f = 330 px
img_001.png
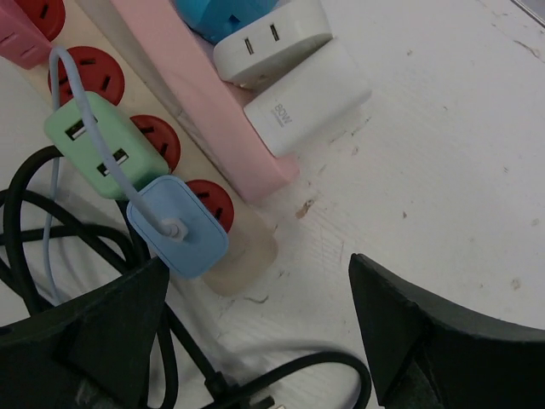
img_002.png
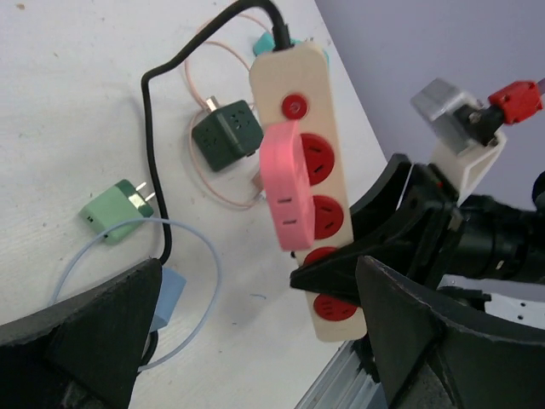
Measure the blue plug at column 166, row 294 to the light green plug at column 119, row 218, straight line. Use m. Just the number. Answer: 0.076
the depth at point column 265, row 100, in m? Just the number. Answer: 0.188
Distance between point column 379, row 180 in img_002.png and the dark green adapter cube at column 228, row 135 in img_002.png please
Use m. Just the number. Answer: 0.169
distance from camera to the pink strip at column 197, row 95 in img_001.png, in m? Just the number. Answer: 0.164
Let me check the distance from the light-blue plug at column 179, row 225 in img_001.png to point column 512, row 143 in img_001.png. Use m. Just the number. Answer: 0.231
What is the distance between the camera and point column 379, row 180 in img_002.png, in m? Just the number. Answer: 0.266
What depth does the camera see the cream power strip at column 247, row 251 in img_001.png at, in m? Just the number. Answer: 0.212
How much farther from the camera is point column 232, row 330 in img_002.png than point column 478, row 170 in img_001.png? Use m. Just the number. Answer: 0.129
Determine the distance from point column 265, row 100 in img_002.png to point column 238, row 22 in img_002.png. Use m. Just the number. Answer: 0.375
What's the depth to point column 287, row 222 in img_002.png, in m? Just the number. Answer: 0.170
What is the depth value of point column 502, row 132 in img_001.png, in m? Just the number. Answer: 0.229
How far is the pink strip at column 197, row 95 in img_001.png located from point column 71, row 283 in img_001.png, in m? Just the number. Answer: 0.141
